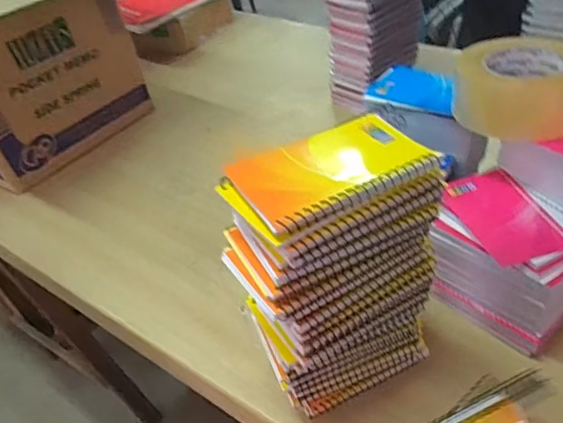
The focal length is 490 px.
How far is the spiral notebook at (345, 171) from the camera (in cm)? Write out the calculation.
Edges: (253, 219), (416, 142)
True span: about 12.3 cm
Span in the image = sqrt((416 - 253)^2 + (219 - 142)^2) = 180 px
Depth = focal length * true span / span in the image = 490 * 12.3 / 180 = 33.5 cm
